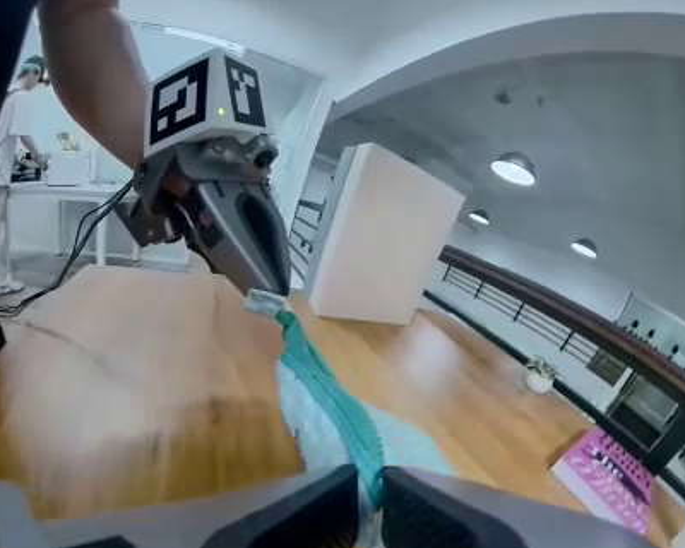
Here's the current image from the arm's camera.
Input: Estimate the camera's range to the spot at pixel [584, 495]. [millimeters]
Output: 163 millimeters
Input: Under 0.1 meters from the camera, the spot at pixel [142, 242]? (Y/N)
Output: N
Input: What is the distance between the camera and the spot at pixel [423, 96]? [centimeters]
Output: 374.3 centimeters
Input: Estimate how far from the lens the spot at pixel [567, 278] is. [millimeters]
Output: 4721 millimeters
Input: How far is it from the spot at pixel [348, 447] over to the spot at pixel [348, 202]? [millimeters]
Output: 397 millimeters
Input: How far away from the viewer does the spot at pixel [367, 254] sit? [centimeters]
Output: 48.2 centimeters
